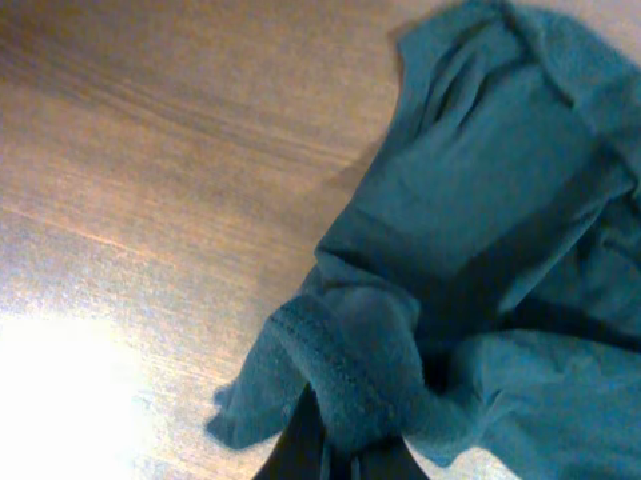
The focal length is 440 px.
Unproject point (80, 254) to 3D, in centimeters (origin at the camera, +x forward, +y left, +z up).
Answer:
(34.0, 18.2, -1.1)

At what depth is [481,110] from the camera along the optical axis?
345 millimetres

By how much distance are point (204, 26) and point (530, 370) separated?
37.6 centimetres

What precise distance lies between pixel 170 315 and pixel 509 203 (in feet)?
0.908

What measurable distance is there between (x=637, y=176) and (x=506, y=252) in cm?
12.2

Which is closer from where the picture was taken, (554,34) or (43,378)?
(43,378)

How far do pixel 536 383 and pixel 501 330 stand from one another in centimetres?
4.3

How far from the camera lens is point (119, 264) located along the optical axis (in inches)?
13.31

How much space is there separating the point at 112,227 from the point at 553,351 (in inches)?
13.36

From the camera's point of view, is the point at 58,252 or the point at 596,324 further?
the point at 58,252

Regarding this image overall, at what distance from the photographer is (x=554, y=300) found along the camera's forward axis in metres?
0.320

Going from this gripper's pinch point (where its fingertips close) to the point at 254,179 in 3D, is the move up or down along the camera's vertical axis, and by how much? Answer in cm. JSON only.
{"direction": "up", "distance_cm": 8.2}

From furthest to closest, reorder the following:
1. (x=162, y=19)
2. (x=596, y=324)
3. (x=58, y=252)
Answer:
(x=162, y=19)
(x=58, y=252)
(x=596, y=324)

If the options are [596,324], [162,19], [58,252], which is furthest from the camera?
[162,19]

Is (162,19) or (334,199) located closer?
(334,199)

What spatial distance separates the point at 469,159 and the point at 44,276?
34.1 cm

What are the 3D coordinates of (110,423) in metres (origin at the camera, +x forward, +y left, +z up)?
(0.317, 0.150, -0.132)

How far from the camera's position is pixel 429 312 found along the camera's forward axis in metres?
0.321

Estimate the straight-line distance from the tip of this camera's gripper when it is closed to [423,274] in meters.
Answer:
0.245

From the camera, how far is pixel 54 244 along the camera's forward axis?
342 millimetres

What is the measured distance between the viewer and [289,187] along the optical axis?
347mm

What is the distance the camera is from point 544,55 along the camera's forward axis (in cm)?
34.8

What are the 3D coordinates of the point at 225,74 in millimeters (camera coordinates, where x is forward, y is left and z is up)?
(367, 79, 139)

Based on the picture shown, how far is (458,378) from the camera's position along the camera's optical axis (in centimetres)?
29.5

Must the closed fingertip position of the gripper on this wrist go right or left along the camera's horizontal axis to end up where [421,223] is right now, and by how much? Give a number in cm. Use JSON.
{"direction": "right", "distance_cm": 7.4}

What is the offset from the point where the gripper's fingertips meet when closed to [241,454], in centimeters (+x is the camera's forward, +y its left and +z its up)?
(21.7, 6.1, -11.9)

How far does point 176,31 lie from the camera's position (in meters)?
0.374
